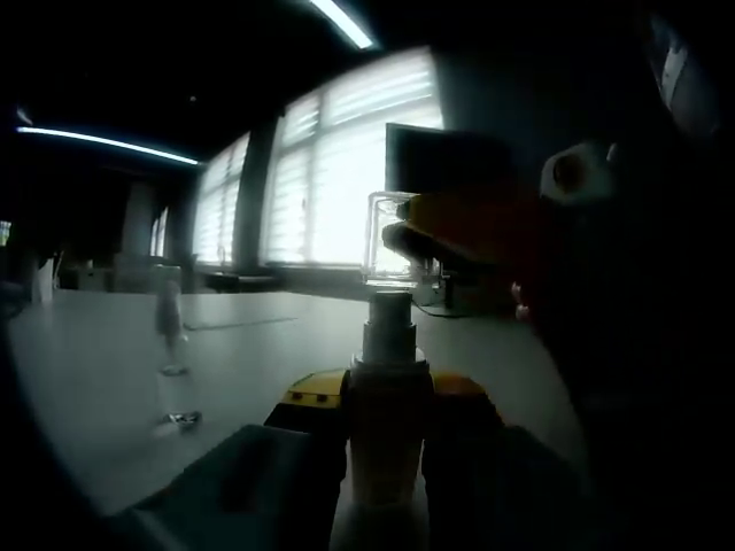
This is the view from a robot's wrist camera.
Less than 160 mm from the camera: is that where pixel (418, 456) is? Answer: yes
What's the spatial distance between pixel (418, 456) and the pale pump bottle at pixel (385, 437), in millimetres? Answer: approximately 21 mm
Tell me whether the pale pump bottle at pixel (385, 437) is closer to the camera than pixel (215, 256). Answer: yes
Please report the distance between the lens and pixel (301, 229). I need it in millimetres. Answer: approximately 1849 mm
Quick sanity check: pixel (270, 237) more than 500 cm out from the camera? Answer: no
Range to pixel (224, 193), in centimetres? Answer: approximately 256.3 cm
